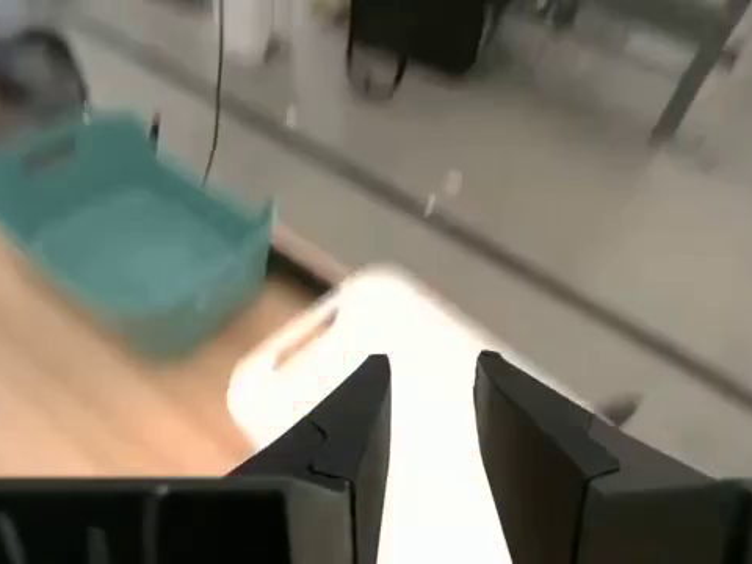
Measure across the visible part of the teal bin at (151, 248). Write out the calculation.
True size ~ 21.4 cm
Edges: (30, 133), (240, 308)
Size in the image = sqrt((240 - 30)**2 + (308 - 133)**2) = 273 px
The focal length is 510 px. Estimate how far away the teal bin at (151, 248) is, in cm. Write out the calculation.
Distance from the camera = focal length * true size / size in the image = 510 * 21.4 / 273 = 40.0 cm
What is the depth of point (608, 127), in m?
2.37
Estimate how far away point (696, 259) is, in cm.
185.9
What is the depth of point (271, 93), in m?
2.14
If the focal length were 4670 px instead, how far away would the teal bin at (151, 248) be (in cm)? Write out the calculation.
Distance from the camera = focal length * true size / size in the image = 4670 * 21.4 / 273 = 366.1 cm
